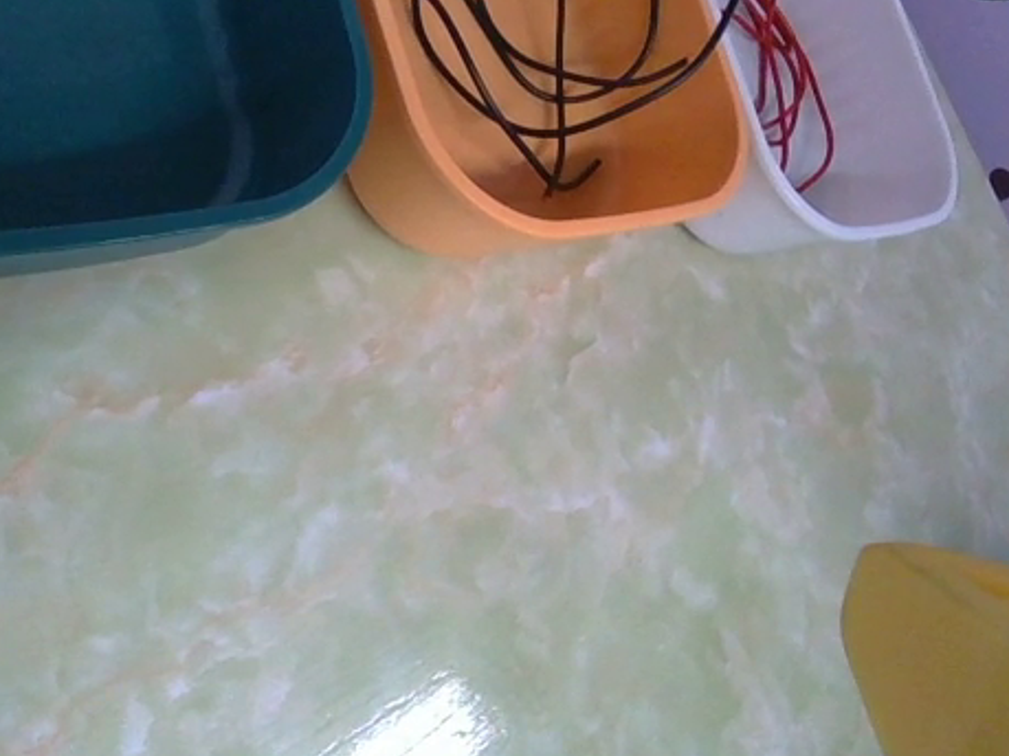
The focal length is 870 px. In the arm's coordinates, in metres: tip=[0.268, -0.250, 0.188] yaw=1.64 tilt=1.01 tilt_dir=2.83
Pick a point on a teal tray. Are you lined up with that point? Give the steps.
Teal tray: pixel (31, 207)
Going straight down, the gripper lands at: (87, 576)
Gap right in the picture ≈ -0.032 m
Gap up in the picture ≈ 0.099 m
Picture right, in the arm's axes = (cos(yaw), sin(yaw)) = (cos(1.64), sin(1.64)) = (-0.069, 0.998)
Picture up, in the arm's axes = (-sin(yaw), cos(yaw)) = (-0.998, -0.069)
Move = gap right · picture right + gap up · picture up = -0.032 · (-0.069, 0.998) + 0.099 · (-0.998, -0.069) = (-0.097, -0.039) m
New position = tip + move = (0.268, -0.250) + (-0.097, -0.039) = (0.171, -0.289) m
Length of the move = √((-0.097)² + (-0.039)²) = 0.105 m
Lined up (within 0.02 m)? 0.105 ≥ 0.02, so no
